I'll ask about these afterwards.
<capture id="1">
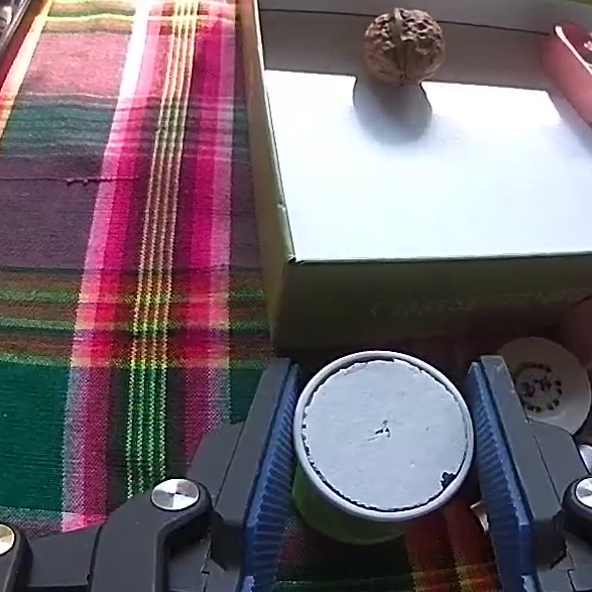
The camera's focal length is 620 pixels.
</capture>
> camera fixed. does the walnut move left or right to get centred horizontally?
left
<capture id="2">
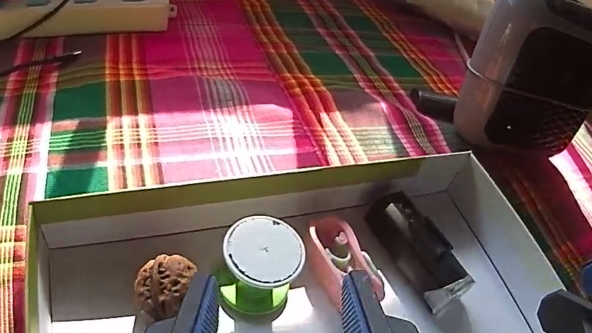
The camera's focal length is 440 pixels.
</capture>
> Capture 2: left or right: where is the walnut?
left
